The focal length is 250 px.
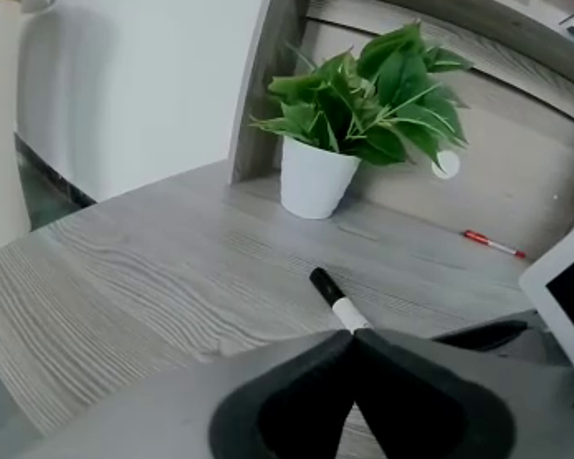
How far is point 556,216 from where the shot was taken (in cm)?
29.7

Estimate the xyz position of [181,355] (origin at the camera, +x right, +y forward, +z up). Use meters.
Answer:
(-0.069, 0.153, -0.079)

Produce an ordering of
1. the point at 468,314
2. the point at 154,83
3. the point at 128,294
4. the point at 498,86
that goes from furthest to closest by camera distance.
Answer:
the point at 154,83 > the point at 498,86 > the point at 468,314 > the point at 128,294

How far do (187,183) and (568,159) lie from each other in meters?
0.629

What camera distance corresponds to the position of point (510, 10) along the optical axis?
140 millimetres

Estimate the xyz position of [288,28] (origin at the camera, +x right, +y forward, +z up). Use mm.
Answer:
(-12, 306, 293)

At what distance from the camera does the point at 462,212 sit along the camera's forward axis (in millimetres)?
378

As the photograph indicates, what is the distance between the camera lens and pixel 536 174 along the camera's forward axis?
29.0 cm

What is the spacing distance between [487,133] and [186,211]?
0.462m

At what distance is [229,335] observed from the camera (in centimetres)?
17.3

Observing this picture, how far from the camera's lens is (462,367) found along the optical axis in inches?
2.46

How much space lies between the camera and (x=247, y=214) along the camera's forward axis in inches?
12.21

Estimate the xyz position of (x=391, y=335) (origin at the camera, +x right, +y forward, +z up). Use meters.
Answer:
(0.041, 0.095, -0.046)

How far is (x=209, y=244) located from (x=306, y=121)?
0.521ft

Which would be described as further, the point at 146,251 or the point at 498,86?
the point at 498,86

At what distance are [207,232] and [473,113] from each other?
16.79 inches

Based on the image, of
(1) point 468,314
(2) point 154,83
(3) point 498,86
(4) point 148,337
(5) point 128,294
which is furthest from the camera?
(2) point 154,83

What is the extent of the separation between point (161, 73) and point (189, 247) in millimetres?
528

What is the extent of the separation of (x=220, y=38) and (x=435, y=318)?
59.7 cm

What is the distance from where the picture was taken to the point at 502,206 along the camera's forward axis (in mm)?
341

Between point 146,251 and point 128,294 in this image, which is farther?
point 146,251

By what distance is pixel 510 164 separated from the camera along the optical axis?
307 millimetres

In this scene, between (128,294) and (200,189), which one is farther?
(200,189)
